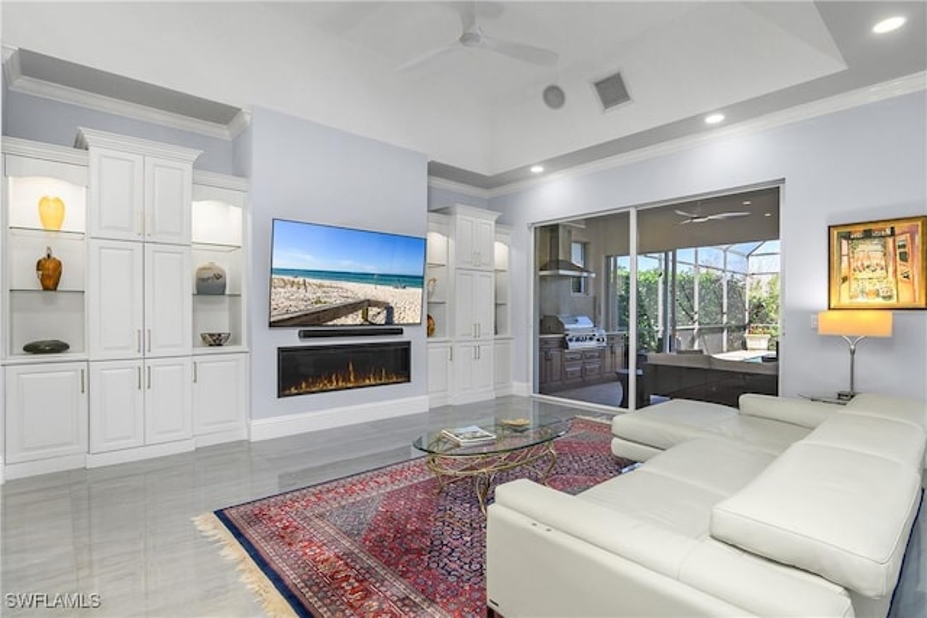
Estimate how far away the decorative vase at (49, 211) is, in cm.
388.9
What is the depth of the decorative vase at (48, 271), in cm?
388.9
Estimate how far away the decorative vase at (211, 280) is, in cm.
464.8
